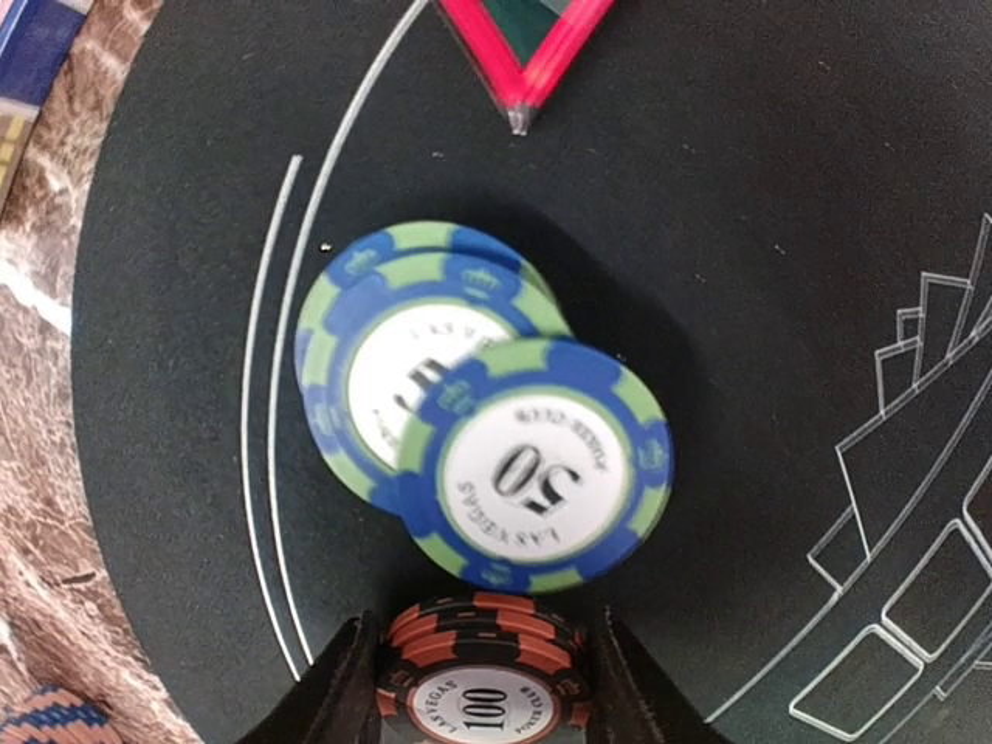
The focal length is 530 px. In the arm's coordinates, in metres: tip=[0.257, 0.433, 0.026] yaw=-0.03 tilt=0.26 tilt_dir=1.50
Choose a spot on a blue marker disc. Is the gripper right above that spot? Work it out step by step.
Blue marker disc: pixel (535, 479)
Going straight down, the gripper lands at: (483, 642)
Offset right in the picture ≈ 0.008 m
Offset up in the picture ≈ 0.041 m
Picture right, in the arm's axes = (cos(yaw), sin(yaw)) = (cos(-0.03), sin(-0.03)) = (1.000, -0.030)
Picture up, in the arm's axes = (-sin(yaw), cos(yaw)) = (0.030, 1.000)
Move = offset right × picture right + offset up × picture up = 0.008 × (1.000, -0.030) + 0.041 × (0.030, 1.000) = (0.009, 0.041) m
Target = tip + move = (0.257, 0.433) + (0.009, 0.041) = (0.266, 0.474) m
Distance to move = √(0.009² + 0.041²) = 0.042 m
Lined up (within 0.02 m)? 0.042 ≥ 0.02, so no
